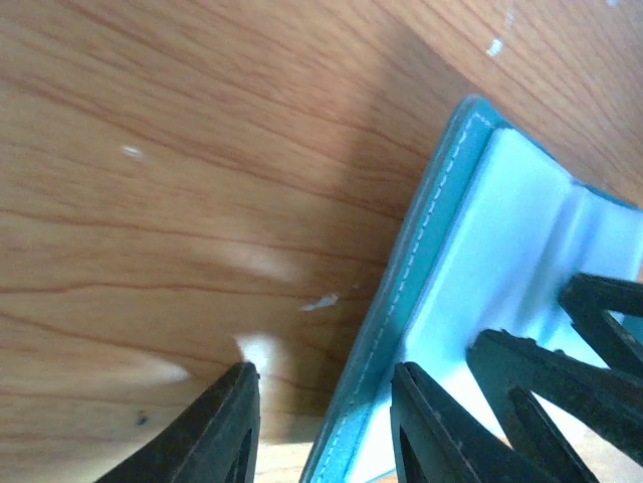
How do the spot at x=565, y=394 and the spot at x=464, y=384 compare, which is closer to the camera?
(A) the spot at x=565, y=394 (B) the spot at x=464, y=384
Answer: A
How do the spot at x=514, y=99 and the spot at x=117, y=455 compare, which is closer to the camera?
(A) the spot at x=514, y=99 (B) the spot at x=117, y=455
Answer: B
Not the pixel distance, the real one: how far is the spot at x=427, y=132 from the spot at x=471, y=24?
(A) 0.029m (B) 0.048m
Answer: A
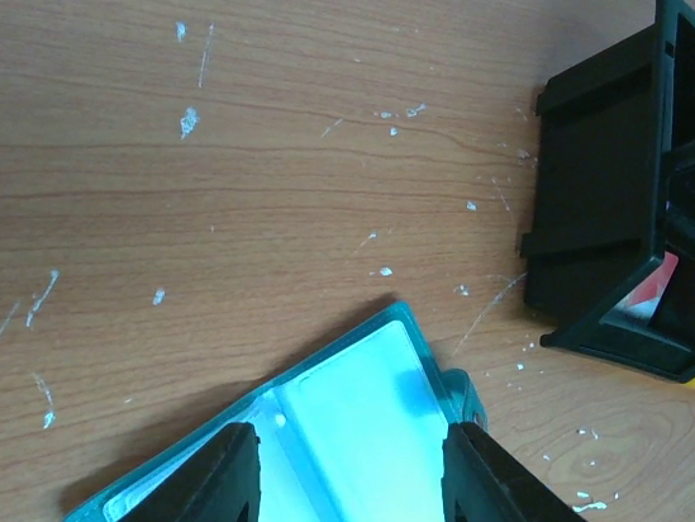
How do the spot at x=584, y=335 and the spot at x=223, y=281 compare, which is closer to the camera?
(A) the spot at x=223, y=281 (B) the spot at x=584, y=335
Answer: A
How do the spot at x=358, y=251 and the spot at x=646, y=362 compare, which is closer to the camera?
(A) the spot at x=358, y=251 (B) the spot at x=646, y=362
Answer: A
Not the pixel distance, the real one: how far is the spot at x=223, y=281 from the spot at x=68, y=248?
(A) 0.029m (B) 0.056m
Answer: B
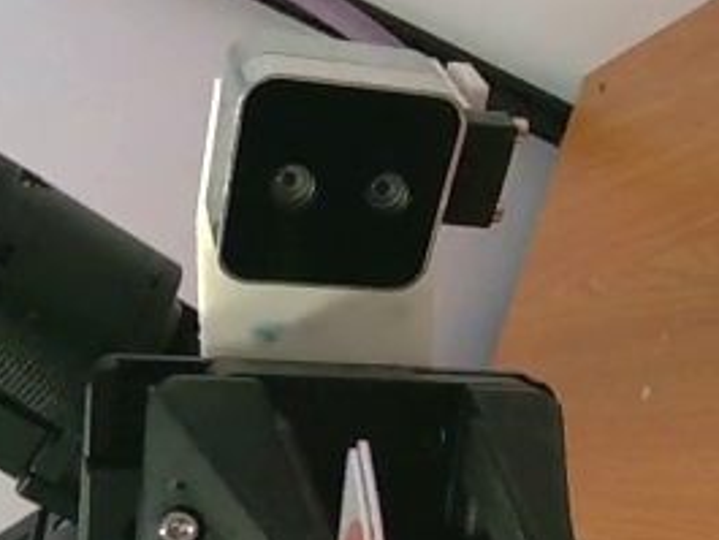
How do the spot at x=679, y=421 and the spot at x=326, y=405 compare, which is closer to the camera?
(A) the spot at x=679, y=421 (B) the spot at x=326, y=405
Answer: B
How do the spot at x=25, y=31 and the spot at x=709, y=278 compare, which is closer to the camera?
(A) the spot at x=25, y=31 (B) the spot at x=709, y=278
Answer: B
Not the pixel distance, the real one: how far is the spot at x=649, y=267 from the spot at x=549, y=337?
(A) 0.220m (B) 0.111m
Answer: B
